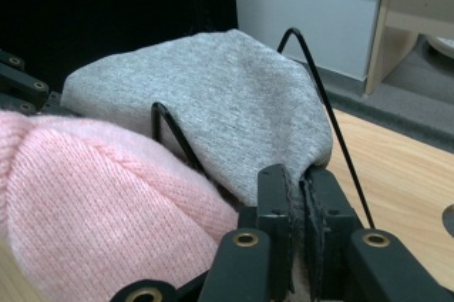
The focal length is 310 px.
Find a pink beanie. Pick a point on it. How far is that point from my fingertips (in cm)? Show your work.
Where the fingertips would meet: pixel (291, 194), depth ≈ 11.2 cm
Pink beanie: pixel (111, 218), depth ≈ 9.2 cm
Ahead = object depth - fingertip depth = 9.2 - 11.2 = -2.0 cm
Right of the fingertips ≈ -5.5 cm
Down from the fingertips ≈ 0.6 cm
Straight-line distance = sqrt(ahead^2 + right^2 + down^2) = sqrt((-2.0)^2 + (-5.5)^2 + 0.6^2) = 5.9 cm
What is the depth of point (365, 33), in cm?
126.2
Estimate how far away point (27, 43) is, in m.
1.138
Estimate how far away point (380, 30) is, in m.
1.232
